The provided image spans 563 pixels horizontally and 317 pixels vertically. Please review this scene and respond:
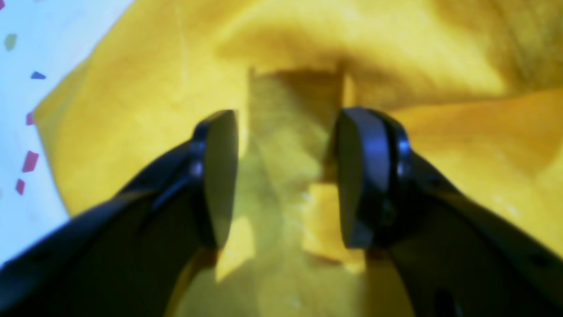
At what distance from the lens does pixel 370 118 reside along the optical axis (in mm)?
89

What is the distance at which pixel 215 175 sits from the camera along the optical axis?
0.317 ft

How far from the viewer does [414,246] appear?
84 mm

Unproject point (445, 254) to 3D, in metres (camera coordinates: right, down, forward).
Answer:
(0.037, 0.022, 0.072)

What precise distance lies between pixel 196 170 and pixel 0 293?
4.6cm

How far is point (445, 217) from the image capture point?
0.07m

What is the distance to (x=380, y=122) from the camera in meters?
0.09

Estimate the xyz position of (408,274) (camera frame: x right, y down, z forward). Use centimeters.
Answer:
(3.5, 3.2, 8.8)

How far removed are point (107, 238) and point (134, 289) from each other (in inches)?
0.63

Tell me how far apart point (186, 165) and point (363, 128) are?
0.05 metres

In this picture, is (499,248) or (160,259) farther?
(160,259)

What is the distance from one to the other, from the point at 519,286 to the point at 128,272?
75 mm

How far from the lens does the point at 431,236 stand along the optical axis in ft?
0.25

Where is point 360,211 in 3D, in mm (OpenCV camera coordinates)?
(22, 14, 87)

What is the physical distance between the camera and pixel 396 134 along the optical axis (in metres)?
0.08

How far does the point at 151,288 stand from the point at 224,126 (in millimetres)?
49

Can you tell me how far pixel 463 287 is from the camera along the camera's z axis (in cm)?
6.7

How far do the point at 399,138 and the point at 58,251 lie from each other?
77 millimetres

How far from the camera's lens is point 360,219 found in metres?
0.09
